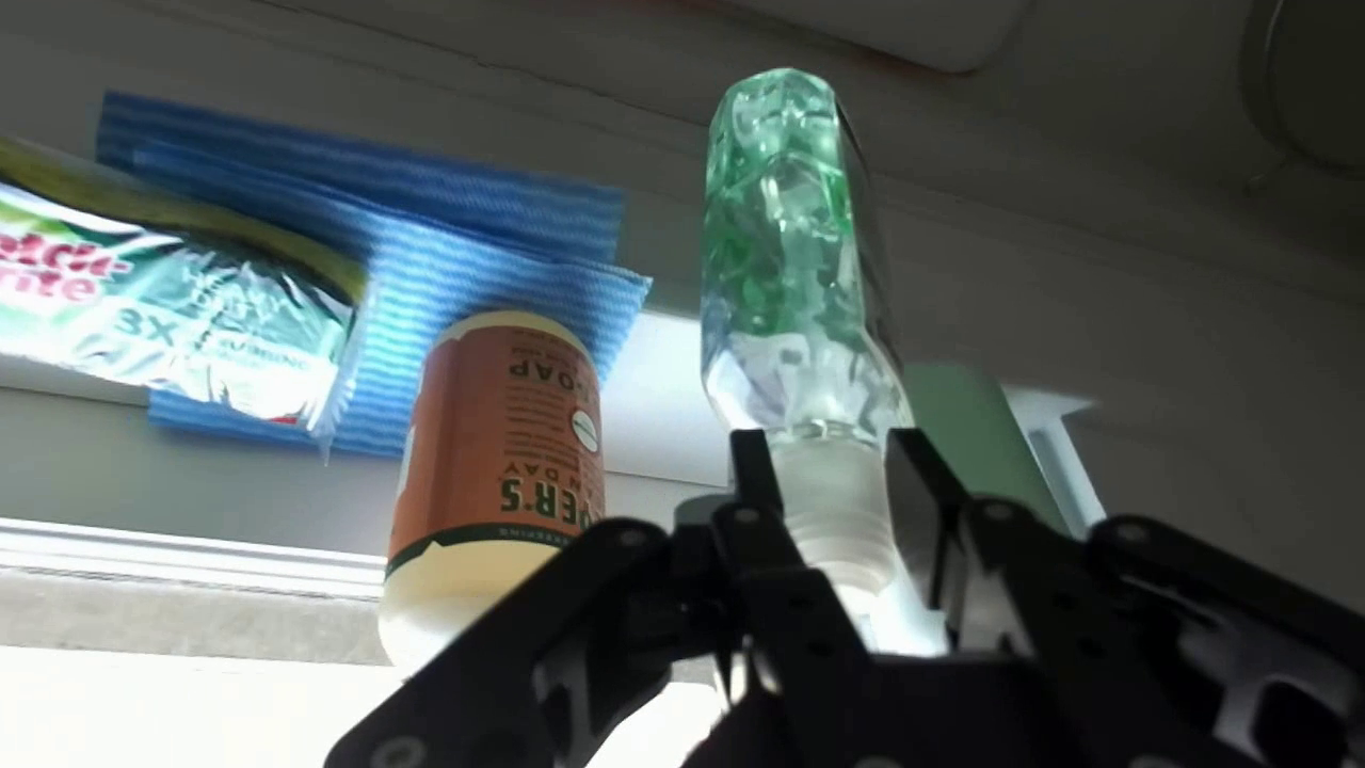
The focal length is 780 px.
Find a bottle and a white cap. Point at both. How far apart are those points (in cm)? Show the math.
Bottle: at (798, 353), depth ≈ 17.7 cm
White cap: at (832, 476), depth ≈ 16.7 cm
Difference in the image plane ≈ 2.7 cm
Depth difference = 17.7 - 16.7 = 1.0 cm
Total distance = sqrt(difference in the image plane^2 + depth difference^2) = sqrt(2.7^2 + 1.0^2) = 2.9 cm
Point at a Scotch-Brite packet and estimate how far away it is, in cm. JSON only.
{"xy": [167, 297], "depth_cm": 24.3}
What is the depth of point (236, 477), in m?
0.311
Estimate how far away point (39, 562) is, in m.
0.284
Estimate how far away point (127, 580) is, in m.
0.296
